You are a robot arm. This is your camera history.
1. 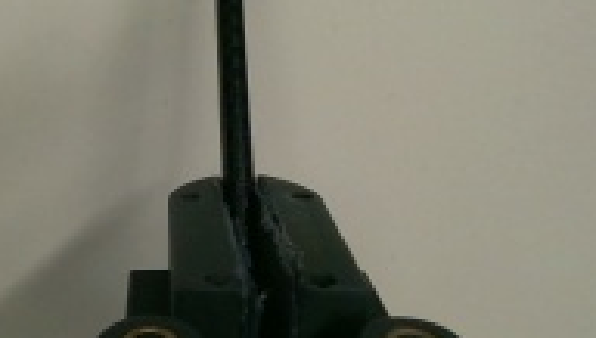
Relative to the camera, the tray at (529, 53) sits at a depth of 18 centimeters.
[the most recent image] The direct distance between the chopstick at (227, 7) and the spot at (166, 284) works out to 5 centimeters.
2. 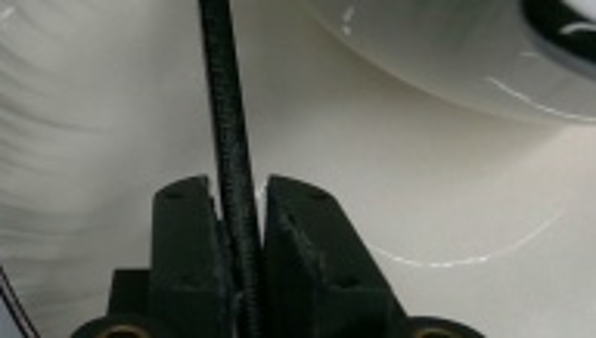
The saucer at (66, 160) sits 12 centimeters from the camera.
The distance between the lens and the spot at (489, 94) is 11 centimeters.
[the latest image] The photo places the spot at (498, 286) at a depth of 13 centimeters.
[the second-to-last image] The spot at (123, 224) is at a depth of 13 centimeters.
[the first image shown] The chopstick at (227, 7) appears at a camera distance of 12 centimeters.
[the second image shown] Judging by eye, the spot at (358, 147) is 14 centimeters from the camera.
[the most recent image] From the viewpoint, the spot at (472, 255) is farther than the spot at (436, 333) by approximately 6 centimeters.
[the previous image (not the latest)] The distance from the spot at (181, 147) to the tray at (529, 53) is 9 centimeters.
